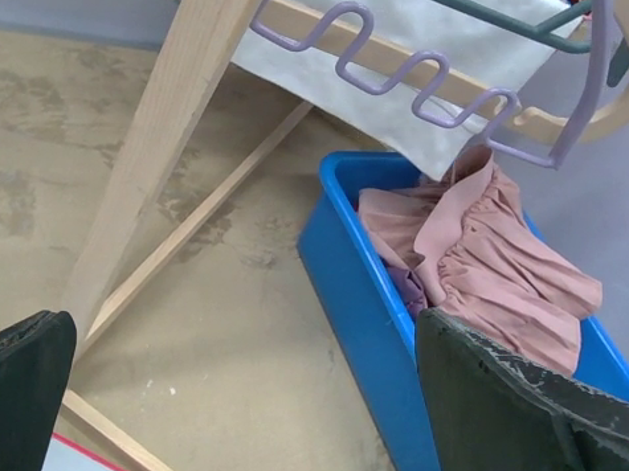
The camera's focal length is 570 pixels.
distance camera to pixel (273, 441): 21 inches.
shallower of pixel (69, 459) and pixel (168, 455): Pixel (69, 459).
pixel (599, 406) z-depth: 3 inches.
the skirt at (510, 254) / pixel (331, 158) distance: 8 inches.
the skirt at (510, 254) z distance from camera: 24 inches.
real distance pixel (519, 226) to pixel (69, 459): 20 inches.
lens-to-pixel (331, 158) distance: 24 inches.
